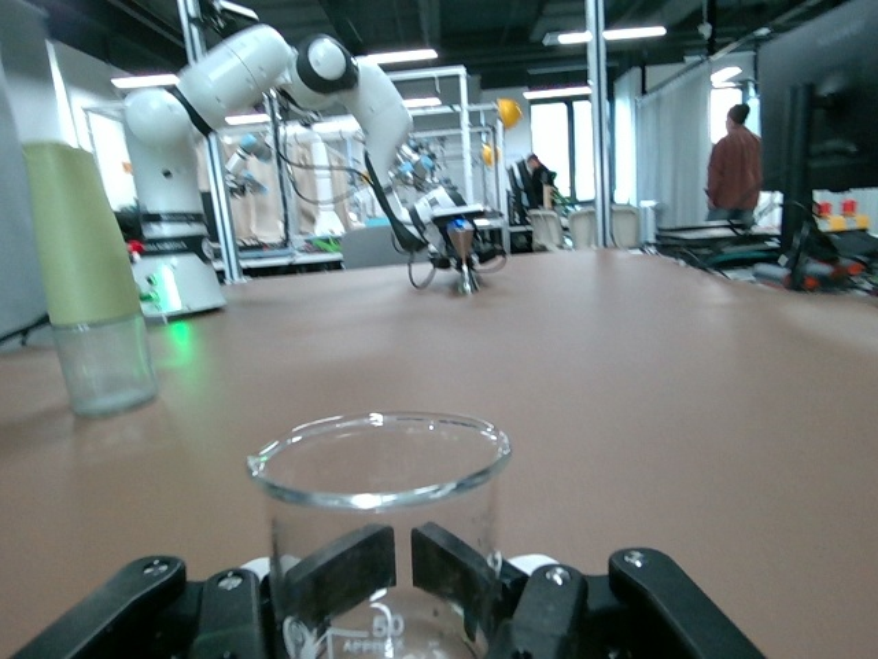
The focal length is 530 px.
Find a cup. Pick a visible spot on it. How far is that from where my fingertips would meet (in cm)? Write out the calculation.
Where the fingertips would meet: at (407, 525), depth ≈ 16.4 cm
Cup: at (382, 497), depth ≈ 9.4 cm
Forward = object depth - fingertip depth = 9.4 - 16.4 = -7.0 cm
Right of the fingertips ≈ 0.0 cm
Down from the fingertips ≈ -3.0 cm
Distance = sqrt(forward^2 + right^2 + down^2) = sqrt((-7.0)^2 + 0.0^2 + (-3.0)^2) = 7.6 cm
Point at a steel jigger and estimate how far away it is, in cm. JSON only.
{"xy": [461, 232], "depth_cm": 99.9}
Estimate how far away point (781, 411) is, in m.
0.363
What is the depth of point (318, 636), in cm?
9.1
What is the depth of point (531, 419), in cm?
38.7
